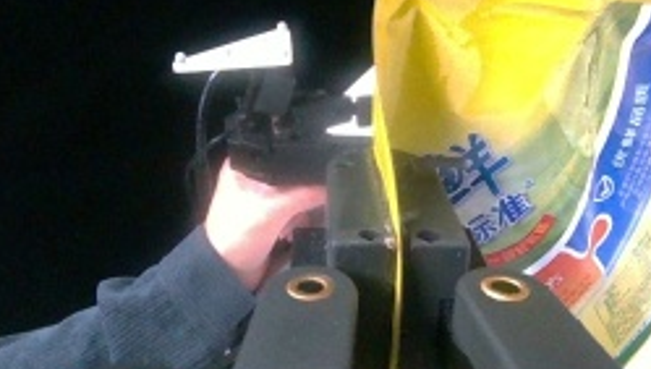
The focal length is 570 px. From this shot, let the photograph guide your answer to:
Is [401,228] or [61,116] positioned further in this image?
[61,116]

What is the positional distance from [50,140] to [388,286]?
1.189 metres

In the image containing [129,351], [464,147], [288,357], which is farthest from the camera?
[129,351]

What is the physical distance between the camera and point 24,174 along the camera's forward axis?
113.5cm

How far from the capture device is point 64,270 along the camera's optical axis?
4.133ft

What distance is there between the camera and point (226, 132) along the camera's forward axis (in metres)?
0.365

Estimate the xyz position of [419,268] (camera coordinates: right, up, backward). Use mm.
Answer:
(13, -12, -82)

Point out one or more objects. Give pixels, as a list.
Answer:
- pouch (552,121)

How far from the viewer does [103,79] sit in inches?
43.85

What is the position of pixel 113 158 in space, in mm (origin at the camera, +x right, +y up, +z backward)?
(-449, 56, -1193)

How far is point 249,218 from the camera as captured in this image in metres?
0.385

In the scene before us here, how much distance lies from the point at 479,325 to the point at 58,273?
1.350 m

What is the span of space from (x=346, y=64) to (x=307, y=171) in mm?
992

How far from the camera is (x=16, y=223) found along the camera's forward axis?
117.2cm

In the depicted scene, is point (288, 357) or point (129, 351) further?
point (129, 351)

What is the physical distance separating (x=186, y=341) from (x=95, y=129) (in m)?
0.882

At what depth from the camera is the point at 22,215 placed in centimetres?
116.8

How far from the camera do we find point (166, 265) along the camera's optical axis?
39.9 centimetres
